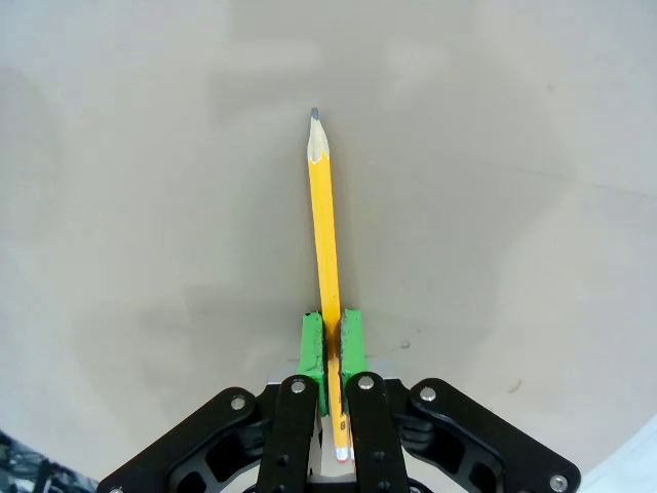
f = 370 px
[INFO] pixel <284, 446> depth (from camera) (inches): 3.2
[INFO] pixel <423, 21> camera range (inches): 4.0
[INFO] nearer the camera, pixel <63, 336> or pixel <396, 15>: pixel <396, 15>
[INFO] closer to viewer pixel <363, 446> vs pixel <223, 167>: pixel <363, 446>
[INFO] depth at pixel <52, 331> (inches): 6.4
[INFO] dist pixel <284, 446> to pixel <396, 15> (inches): 5.0
